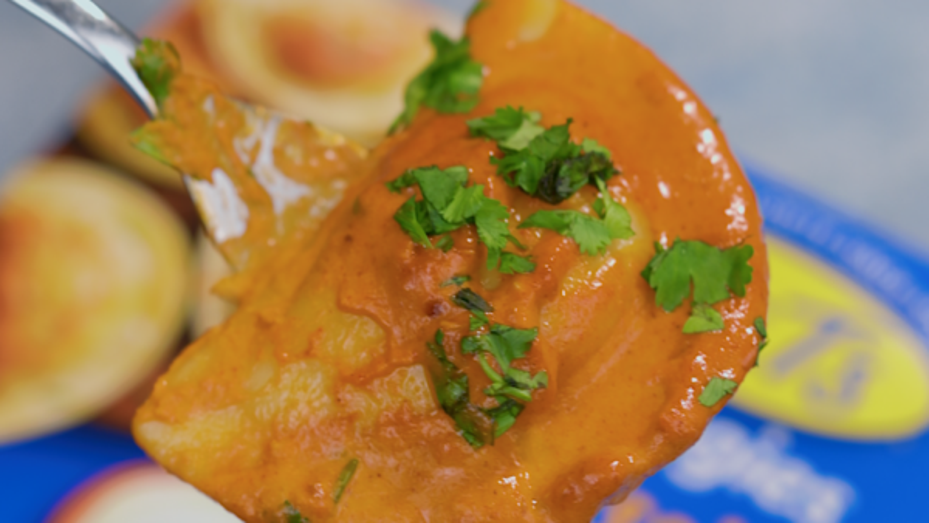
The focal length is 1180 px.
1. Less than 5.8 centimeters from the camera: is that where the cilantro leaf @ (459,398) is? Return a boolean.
False
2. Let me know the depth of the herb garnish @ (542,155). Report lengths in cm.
13.5 centimeters
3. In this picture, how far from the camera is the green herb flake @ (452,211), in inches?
5.1 inches
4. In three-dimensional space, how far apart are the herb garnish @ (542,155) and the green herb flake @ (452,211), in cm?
1.3 centimeters
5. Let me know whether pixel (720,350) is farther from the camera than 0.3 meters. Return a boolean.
False
